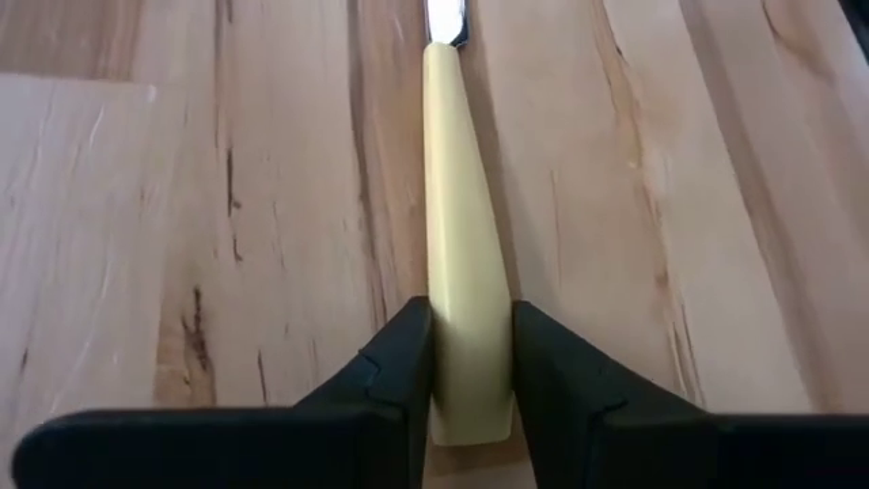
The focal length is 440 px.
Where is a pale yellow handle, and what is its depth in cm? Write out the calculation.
Pixel: (469, 292)
Edge pixels: (428, 245), (499, 243)
Apparent size = √((499 − 428)² + (245 − 243)²) = 71 px
True size ≈ 1.5 cm
Depth = focal length × true size / apparent size = 440 × 1.5 / 71 = 9.3 cm
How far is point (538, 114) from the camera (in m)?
0.113
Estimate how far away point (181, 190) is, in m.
0.086
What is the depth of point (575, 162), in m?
0.111
